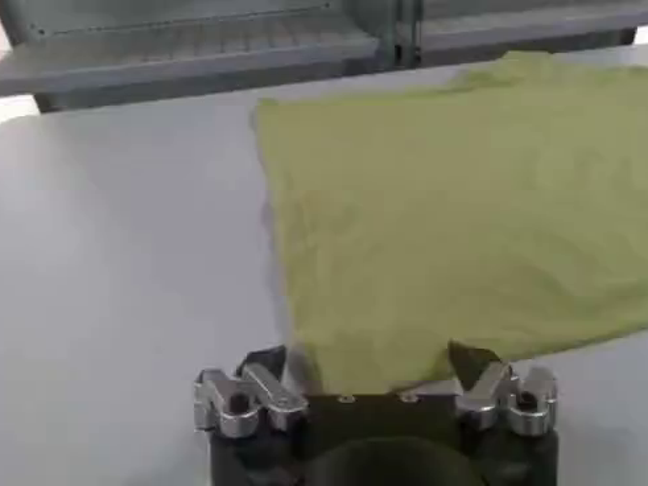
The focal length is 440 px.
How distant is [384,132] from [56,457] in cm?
36.7

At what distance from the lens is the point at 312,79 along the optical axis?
136.8 centimetres

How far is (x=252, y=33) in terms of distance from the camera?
114.5 centimetres

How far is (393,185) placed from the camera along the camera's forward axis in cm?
35.6

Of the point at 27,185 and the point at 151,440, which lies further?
the point at 27,185

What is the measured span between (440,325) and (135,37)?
1231mm

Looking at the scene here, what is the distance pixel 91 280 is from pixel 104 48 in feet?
3.392

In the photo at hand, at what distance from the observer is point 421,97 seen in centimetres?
51.0

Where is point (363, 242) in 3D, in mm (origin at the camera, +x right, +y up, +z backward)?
(28, 0, -300)

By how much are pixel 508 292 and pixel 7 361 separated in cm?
28.6

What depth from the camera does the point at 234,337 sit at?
246 mm

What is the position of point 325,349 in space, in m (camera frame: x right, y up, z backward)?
(0.001, -0.057, -0.232)

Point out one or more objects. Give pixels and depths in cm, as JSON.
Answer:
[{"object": "T-shirt", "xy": [487, 211], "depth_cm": 31.8}]

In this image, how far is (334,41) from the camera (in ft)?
3.393

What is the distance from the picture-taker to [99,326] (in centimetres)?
26.0

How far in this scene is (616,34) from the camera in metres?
1.457

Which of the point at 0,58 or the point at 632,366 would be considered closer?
the point at 632,366

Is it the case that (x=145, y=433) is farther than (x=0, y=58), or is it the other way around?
(x=0, y=58)
